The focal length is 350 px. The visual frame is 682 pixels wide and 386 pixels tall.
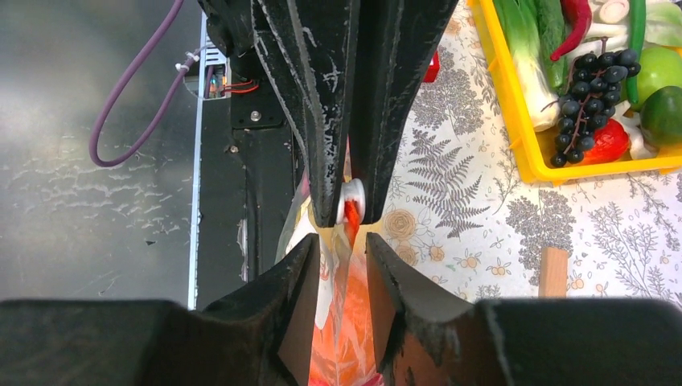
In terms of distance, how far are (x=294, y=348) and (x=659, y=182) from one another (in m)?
0.580

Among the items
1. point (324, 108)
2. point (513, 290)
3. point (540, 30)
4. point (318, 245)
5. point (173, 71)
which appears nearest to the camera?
point (324, 108)

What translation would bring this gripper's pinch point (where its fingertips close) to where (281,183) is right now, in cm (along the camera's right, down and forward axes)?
(-8.0, -3.5, 30.2)

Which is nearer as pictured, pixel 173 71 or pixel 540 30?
pixel 540 30

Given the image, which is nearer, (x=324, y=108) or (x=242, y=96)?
(x=324, y=108)

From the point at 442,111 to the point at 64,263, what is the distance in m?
0.522

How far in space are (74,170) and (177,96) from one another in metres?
0.164

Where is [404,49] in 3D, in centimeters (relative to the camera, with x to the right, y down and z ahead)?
(1.6, -3.8, 9.0)

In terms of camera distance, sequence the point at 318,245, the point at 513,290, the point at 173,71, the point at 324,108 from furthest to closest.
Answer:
the point at 173,71
the point at 513,290
the point at 318,245
the point at 324,108

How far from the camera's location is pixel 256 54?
43.5cm

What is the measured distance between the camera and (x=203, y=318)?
41 millimetres

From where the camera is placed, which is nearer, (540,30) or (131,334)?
(131,334)

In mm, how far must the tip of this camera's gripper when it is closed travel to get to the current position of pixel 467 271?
320

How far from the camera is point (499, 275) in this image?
1.382 ft

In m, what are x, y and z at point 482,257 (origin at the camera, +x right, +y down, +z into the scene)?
(0.171, 0.075, 0.427)

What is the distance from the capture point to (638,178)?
1.520 feet

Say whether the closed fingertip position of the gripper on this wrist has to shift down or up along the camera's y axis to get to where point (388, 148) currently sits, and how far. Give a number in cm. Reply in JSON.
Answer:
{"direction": "up", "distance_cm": 3.3}

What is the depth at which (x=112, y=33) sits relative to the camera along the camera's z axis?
0.522m

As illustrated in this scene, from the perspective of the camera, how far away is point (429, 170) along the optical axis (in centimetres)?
46.1

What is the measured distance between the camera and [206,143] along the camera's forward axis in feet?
1.524

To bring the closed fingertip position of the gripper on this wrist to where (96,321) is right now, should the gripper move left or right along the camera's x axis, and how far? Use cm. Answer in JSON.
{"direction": "left", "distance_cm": 2.3}

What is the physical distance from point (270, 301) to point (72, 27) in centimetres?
66.2

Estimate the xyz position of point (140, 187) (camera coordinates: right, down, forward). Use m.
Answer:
(-0.263, -0.012, 0.446)

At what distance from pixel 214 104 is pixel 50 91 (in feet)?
0.783

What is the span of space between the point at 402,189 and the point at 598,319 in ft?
1.393

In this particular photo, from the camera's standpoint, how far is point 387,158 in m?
0.107

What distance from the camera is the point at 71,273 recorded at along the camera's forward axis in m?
0.411
